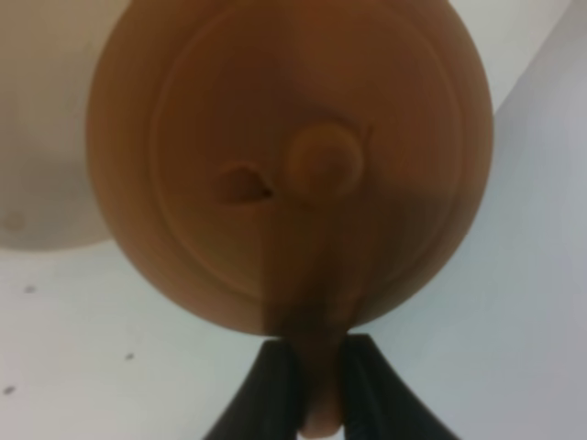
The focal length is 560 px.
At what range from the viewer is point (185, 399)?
0.371 meters

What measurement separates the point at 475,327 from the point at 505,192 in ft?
0.337

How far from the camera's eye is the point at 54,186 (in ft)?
0.644

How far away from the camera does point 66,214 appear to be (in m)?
0.208

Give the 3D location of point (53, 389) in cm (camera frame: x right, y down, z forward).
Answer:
(-12.0, 8.3, 27.9)

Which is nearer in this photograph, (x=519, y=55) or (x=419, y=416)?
(x=419, y=416)

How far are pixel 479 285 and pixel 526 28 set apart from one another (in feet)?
0.603

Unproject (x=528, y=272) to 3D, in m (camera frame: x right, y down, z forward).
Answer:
(0.161, 0.036, 0.389)

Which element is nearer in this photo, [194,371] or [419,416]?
[419,416]

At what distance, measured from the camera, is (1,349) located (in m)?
0.238

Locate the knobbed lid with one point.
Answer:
(323, 159)

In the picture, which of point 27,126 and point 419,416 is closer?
point 419,416

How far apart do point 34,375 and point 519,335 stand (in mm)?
312

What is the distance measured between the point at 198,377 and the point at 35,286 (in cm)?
16.1

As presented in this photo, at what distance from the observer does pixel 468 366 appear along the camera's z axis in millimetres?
421

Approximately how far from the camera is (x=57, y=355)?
26.2 cm

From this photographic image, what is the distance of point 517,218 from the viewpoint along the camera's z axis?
0.386 meters

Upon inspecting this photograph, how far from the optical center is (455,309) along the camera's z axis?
0.424 metres
